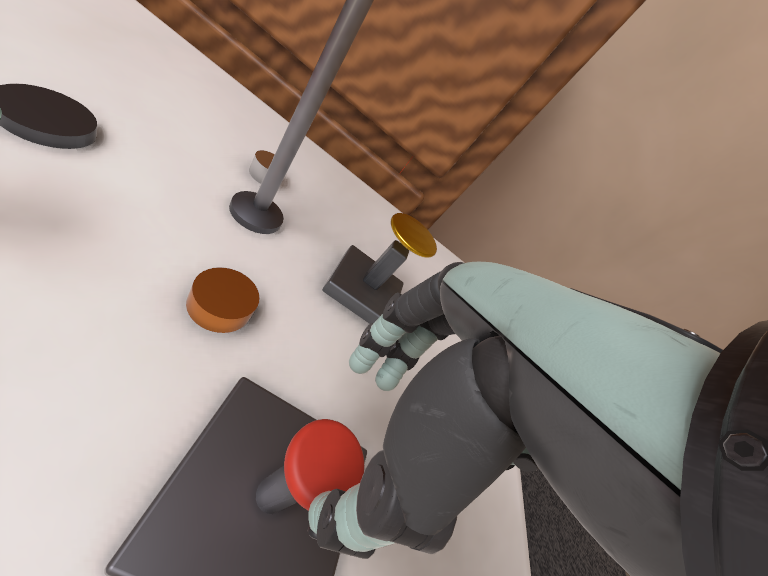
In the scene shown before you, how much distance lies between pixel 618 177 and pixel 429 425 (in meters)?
1.197

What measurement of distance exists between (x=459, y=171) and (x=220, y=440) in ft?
1.777

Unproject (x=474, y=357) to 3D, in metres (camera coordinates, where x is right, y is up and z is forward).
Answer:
(0.021, -0.016, 0.078)

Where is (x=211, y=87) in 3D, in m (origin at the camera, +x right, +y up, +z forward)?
(-0.234, 0.272, 0.446)

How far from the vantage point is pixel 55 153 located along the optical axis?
258 millimetres

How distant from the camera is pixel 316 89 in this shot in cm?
25.8

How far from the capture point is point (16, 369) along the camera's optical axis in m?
0.173

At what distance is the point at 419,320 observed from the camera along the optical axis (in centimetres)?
15.2

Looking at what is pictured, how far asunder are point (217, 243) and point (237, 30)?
1.492 feet

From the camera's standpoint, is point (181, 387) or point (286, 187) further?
point (286, 187)

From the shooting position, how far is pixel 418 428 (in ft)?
0.253

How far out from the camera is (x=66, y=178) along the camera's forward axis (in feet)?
0.824

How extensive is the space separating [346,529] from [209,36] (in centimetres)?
70.5

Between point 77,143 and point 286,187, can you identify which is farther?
point 286,187

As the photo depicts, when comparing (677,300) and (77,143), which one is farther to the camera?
(677,300)

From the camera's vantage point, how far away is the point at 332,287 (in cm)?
33.1

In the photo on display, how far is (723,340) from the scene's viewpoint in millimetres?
1213

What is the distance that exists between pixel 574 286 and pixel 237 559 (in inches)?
51.85

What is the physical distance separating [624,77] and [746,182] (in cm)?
47.1

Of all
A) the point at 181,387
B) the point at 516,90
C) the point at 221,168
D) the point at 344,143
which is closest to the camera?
the point at 181,387

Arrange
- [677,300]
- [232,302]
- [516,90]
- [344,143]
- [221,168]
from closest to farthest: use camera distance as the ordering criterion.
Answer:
[232,302]
[221,168]
[516,90]
[344,143]
[677,300]

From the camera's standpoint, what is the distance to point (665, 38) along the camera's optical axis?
2.599 ft

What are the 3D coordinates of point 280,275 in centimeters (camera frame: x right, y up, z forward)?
(-10.0, 1.2, 31.9)
